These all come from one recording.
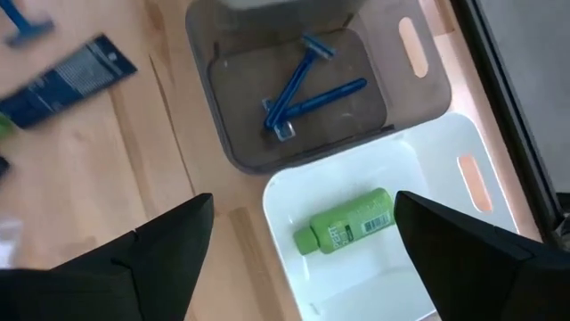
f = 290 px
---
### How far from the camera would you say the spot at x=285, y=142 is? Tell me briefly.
28.9 cm or so.

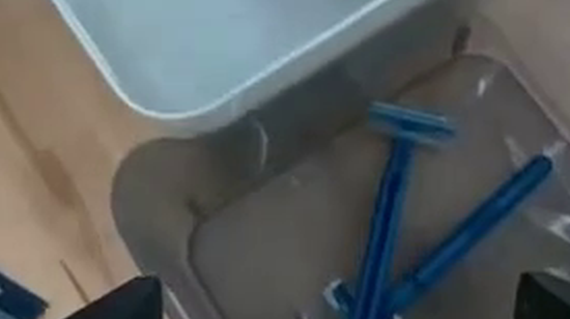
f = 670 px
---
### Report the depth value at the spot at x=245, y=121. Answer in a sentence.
The spot at x=245, y=121 sits about 26.0 cm away.

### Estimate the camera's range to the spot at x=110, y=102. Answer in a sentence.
It's 32.4 cm away.

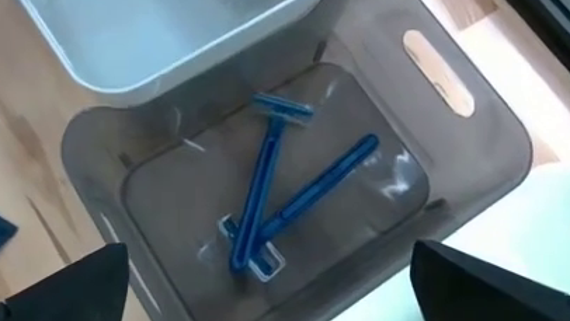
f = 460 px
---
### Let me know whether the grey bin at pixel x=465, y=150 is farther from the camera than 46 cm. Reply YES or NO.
NO.

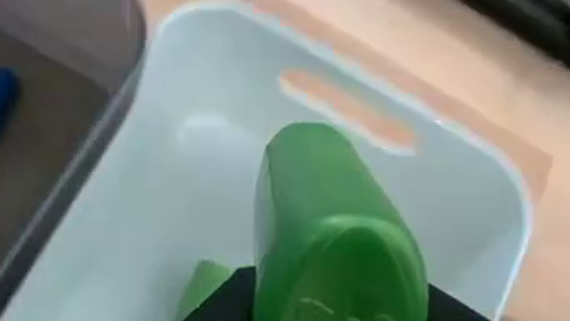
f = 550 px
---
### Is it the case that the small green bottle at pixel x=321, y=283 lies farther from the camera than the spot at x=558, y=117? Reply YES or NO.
NO.

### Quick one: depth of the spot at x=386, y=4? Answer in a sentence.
It's about 28.9 cm away.

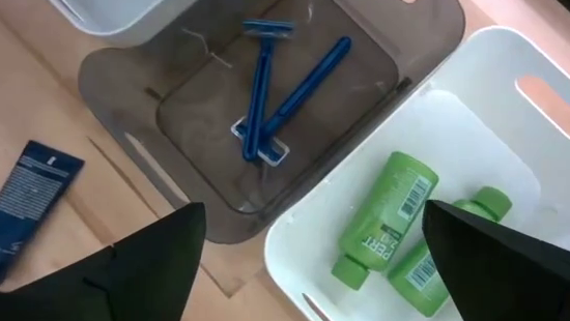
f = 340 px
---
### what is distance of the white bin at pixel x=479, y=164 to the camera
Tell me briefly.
Depth: 25.4 cm.

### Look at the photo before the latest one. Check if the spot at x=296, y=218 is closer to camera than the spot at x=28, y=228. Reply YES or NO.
YES.

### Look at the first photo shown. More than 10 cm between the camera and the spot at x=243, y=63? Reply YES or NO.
YES.

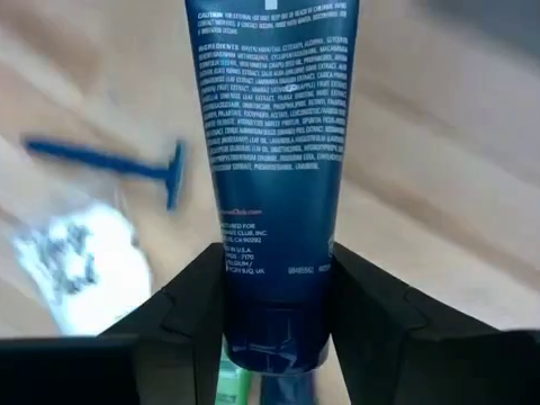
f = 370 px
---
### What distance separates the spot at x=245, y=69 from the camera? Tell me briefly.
Estimated at 7.9 cm.

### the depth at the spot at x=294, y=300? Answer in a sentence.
Its depth is about 8.6 cm.

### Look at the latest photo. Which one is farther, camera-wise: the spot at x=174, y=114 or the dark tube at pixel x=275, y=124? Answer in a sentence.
The spot at x=174, y=114 is deeper.

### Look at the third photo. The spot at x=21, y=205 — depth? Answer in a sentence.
I'd say 26.0 cm.

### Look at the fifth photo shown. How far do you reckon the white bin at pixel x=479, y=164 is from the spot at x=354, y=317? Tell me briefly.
14.8 cm

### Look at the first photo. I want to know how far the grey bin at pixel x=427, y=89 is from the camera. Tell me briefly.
About 26.1 cm.

